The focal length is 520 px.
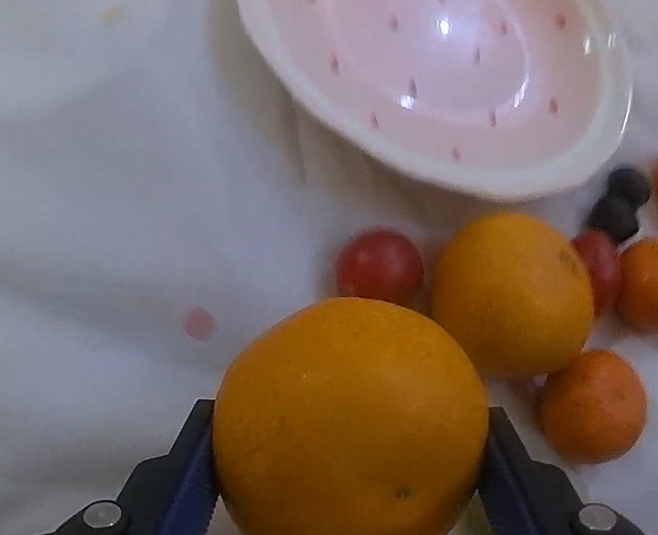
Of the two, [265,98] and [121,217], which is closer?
[121,217]

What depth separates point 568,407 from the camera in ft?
0.551

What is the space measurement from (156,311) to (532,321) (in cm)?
12.3

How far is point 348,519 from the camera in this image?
8.6 centimetres

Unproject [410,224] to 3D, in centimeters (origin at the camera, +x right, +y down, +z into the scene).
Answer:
(3.2, -1.7, 20.0)

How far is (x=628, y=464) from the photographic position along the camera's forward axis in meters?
0.183

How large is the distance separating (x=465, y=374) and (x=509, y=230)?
83 mm

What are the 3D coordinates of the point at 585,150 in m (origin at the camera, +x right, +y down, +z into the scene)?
(0.114, -0.053, 0.207)

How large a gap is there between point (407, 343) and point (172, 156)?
116 millimetres

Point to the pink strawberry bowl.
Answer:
(430, 31)

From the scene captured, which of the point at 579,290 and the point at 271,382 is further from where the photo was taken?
the point at 579,290

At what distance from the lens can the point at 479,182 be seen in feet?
0.604

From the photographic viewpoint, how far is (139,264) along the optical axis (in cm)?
16.5

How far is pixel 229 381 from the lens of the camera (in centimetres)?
10.3

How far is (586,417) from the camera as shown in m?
0.164

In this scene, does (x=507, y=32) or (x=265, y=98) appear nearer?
(x=265, y=98)

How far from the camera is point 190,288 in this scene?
0.169 m

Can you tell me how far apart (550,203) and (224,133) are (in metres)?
0.145
